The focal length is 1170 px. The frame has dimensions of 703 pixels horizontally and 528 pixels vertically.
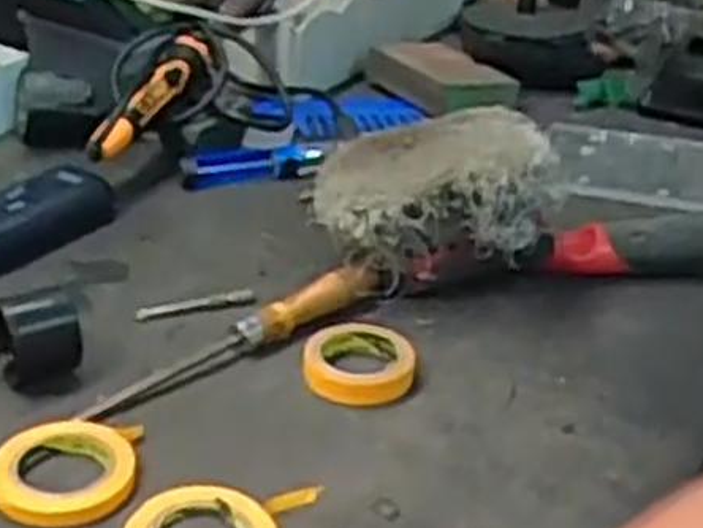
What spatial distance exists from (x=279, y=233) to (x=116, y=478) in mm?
232

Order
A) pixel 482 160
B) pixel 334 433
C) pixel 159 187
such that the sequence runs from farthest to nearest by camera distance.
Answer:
pixel 159 187 > pixel 482 160 > pixel 334 433

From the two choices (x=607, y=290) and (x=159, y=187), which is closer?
(x=607, y=290)

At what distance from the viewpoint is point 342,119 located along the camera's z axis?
0.82 m

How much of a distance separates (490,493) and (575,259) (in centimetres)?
19.6

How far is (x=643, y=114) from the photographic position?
874 millimetres

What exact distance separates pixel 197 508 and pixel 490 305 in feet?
0.73

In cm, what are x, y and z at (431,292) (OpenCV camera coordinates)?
(4.2, 1.5, 62.8)

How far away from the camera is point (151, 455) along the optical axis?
50.0 cm

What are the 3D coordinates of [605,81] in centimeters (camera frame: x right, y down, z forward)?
(19.3, -13.9, 90.7)

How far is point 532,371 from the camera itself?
1.902 ft

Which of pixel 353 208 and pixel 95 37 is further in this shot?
pixel 95 37

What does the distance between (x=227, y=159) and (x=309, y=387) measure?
0.23 meters

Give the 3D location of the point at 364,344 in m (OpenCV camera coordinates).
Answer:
(0.006, 0.040, 0.578)

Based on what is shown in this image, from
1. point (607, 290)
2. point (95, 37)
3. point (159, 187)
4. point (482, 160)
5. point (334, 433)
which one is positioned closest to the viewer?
point (334, 433)

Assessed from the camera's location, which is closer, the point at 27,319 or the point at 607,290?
the point at 27,319

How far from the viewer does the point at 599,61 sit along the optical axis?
0.94 m

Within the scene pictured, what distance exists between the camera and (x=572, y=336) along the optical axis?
610 mm

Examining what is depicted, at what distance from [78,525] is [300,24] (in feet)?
1.62

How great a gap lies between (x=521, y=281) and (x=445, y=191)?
3.29 inches

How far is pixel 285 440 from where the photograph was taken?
51.9 centimetres

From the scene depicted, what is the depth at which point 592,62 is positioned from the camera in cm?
94.1

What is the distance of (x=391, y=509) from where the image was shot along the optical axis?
0.49m
